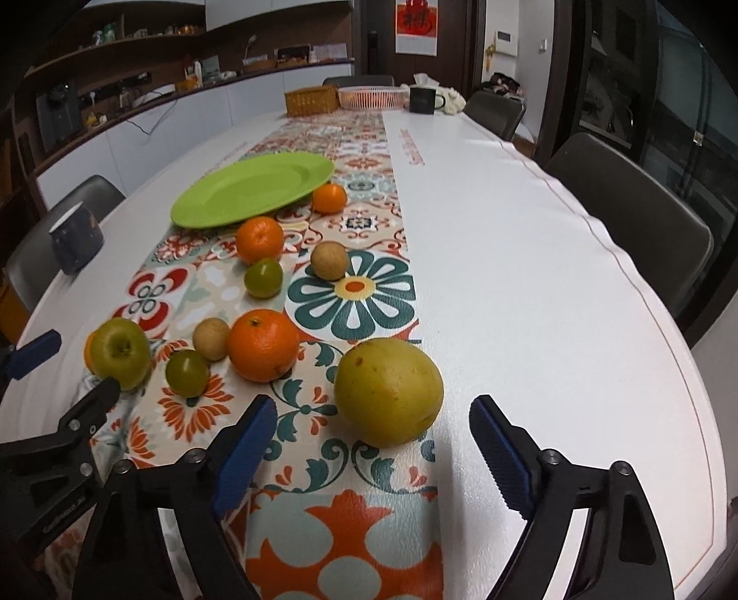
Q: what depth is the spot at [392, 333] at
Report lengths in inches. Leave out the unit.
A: 7.0
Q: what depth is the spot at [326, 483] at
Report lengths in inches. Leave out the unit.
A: 4.7
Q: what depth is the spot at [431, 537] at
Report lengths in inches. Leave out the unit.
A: 4.0
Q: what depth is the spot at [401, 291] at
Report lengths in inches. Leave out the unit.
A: 7.9
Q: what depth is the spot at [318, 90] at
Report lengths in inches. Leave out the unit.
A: 27.0
